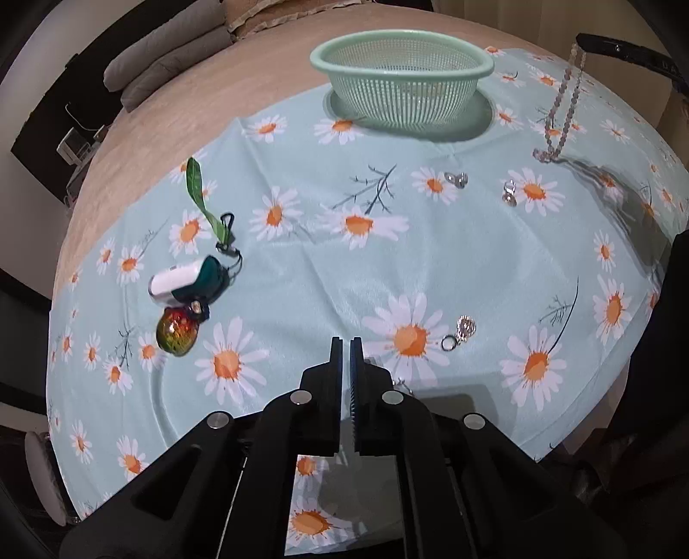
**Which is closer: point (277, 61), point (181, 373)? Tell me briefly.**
Looks like point (181, 373).

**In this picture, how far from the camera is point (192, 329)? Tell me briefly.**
I'd estimate 194 millimetres.

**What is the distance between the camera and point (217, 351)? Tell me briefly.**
It's about 182 millimetres away.

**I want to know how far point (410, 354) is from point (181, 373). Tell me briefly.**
Close to 181 millimetres.

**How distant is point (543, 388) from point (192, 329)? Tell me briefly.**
The distance is about 277 millimetres.

